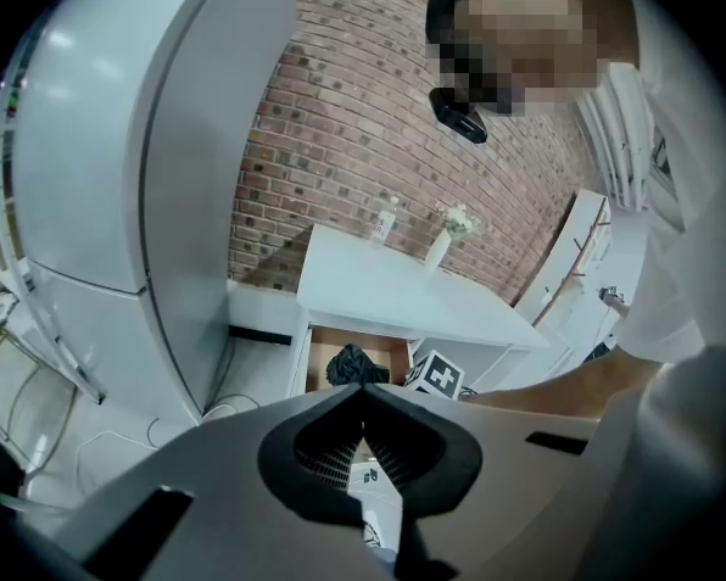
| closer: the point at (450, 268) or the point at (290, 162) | The point at (290, 162). |
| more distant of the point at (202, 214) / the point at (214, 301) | The point at (214, 301). |
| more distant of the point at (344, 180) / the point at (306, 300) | The point at (344, 180). |
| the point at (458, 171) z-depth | 76 cm. |
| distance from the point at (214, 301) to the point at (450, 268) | 123 cm. |
